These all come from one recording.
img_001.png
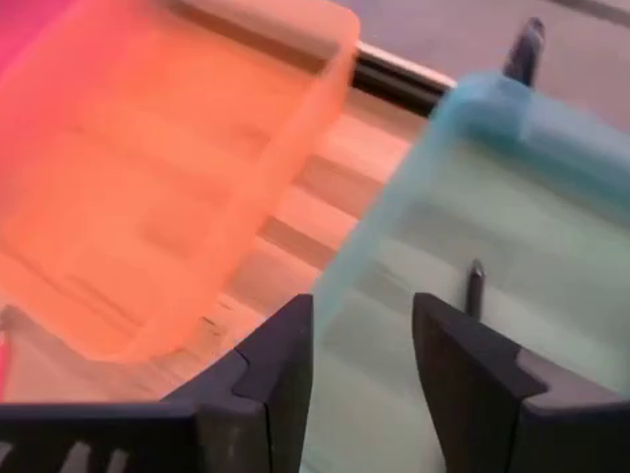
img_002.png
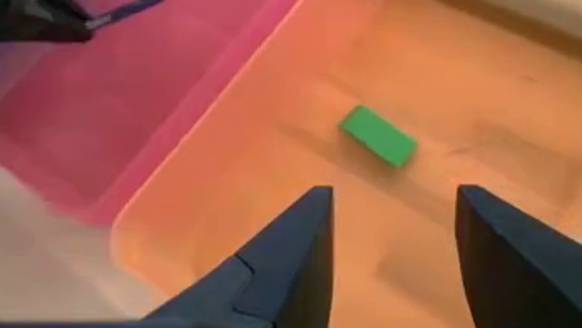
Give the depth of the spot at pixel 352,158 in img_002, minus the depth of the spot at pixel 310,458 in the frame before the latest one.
80 mm.
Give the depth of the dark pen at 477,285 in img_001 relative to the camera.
270 mm.
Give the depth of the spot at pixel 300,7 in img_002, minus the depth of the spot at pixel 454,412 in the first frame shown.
222 mm.
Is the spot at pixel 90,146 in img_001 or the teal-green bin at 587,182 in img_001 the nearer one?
The teal-green bin at 587,182 in img_001.
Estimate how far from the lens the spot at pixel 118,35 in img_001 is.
340 mm.
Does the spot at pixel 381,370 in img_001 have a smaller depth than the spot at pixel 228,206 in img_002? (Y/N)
Y.
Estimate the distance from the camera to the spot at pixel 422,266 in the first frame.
283 mm.
